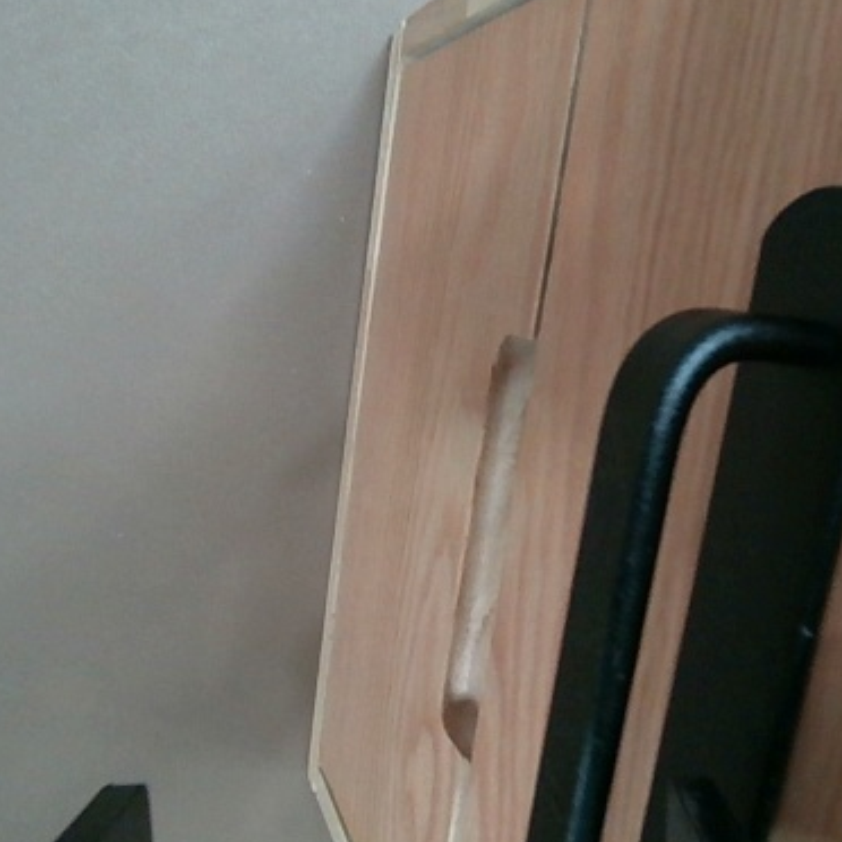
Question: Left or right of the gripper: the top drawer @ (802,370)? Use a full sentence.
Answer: The top drawer @ (802,370) is positioned to the gripper's right.

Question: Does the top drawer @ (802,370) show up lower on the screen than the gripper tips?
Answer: No.

